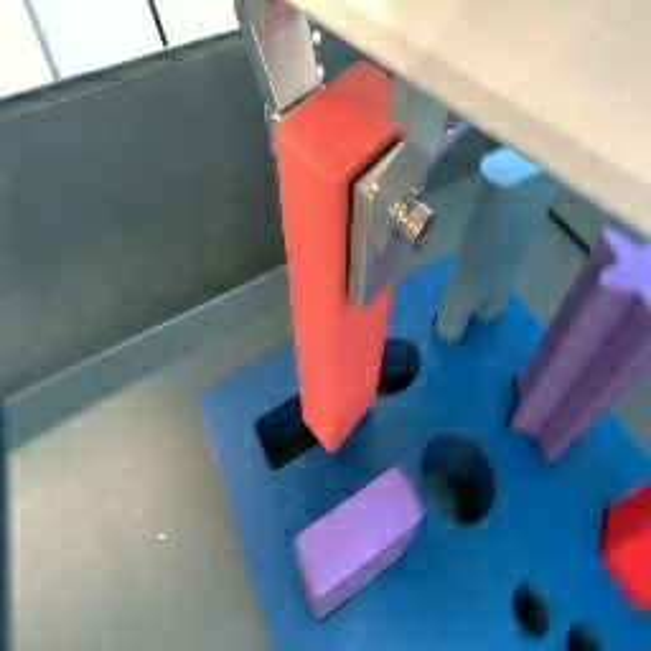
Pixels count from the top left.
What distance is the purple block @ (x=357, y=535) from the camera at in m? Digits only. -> 0.166
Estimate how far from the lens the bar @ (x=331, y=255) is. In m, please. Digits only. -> 0.126
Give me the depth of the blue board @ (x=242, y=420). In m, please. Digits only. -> 0.246
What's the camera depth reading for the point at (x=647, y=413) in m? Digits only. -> 0.305
